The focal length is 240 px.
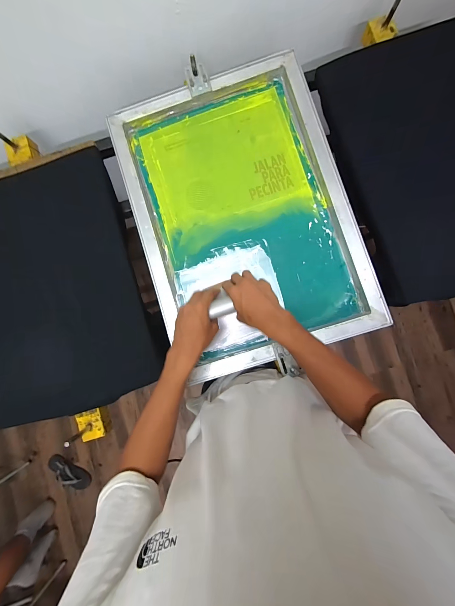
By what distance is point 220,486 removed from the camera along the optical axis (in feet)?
0.751

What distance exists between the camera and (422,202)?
0.455 metres

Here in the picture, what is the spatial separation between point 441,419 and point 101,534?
182.4cm

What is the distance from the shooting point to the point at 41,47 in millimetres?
640

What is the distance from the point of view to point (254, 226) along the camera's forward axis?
0.554 m

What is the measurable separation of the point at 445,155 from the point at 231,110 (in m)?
0.447

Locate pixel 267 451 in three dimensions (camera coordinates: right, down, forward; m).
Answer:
(0.044, 0.162, 0.257)

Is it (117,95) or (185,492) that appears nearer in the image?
(185,492)

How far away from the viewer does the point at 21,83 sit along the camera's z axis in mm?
663

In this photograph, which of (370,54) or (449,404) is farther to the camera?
(449,404)

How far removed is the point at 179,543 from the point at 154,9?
118.5 cm

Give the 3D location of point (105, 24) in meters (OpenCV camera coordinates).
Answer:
(-0.347, -0.791, 0.670)

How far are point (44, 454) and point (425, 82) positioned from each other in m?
2.145

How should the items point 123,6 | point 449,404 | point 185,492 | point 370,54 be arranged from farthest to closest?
point 449,404, point 123,6, point 370,54, point 185,492

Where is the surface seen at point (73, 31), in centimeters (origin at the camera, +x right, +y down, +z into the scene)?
(-42.6, -75.1, 65.2)

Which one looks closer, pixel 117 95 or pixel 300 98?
pixel 300 98

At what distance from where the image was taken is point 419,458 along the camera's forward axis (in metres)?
0.249

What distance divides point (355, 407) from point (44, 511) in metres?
1.937

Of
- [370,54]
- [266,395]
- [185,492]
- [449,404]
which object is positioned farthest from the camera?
[449,404]

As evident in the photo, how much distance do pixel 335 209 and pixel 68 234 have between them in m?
0.610

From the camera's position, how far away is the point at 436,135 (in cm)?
42.0

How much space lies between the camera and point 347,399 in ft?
1.136

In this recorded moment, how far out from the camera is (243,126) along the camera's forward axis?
1.848 feet
